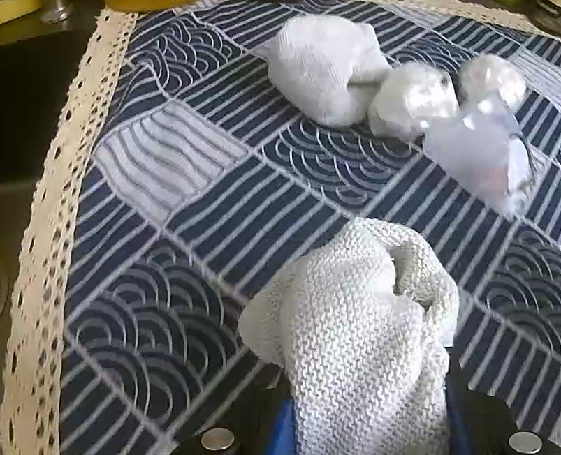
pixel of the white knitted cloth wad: (367, 346)
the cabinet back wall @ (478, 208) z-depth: No cabinet back wall visible.
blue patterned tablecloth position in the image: (164, 178)
